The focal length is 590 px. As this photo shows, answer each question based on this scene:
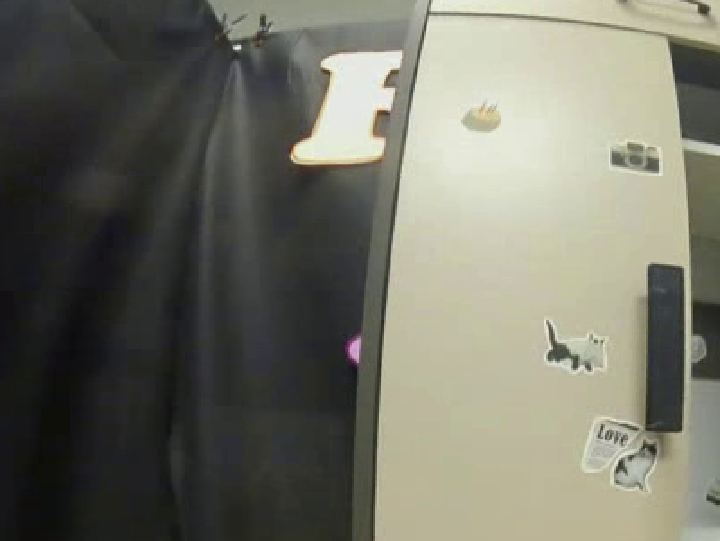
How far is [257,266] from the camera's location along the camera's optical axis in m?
0.954

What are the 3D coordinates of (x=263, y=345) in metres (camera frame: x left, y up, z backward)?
(0.157, -0.130, -0.912)

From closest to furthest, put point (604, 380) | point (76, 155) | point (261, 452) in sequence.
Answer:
1. point (604, 380)
2. point (76, 155)
3. point (261, 452)

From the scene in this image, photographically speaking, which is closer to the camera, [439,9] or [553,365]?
[553,365]

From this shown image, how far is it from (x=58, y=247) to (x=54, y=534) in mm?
384

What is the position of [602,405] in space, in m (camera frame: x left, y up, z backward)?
(-0.183, -0.112, -0.395)

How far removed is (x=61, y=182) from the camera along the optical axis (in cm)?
63.9

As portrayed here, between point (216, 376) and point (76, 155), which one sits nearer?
point (76, 155)

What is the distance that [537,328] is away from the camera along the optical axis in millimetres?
422

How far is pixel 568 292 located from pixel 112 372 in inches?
24.39

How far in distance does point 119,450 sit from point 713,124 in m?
0.971

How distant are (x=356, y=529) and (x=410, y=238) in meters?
0.262

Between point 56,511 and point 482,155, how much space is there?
25.37 inches

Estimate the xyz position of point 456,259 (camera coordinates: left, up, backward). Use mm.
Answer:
(-75, 10, -449)

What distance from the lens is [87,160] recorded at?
0.687m

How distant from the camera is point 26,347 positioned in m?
0.577

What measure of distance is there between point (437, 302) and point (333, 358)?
47.8cm

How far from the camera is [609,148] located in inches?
18.37

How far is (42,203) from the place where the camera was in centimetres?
60.4

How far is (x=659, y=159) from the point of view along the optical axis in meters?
0.457

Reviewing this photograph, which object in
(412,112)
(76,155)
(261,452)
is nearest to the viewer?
(412,112)

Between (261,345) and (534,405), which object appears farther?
(261,345)

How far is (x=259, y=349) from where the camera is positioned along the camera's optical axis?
2.991 feet
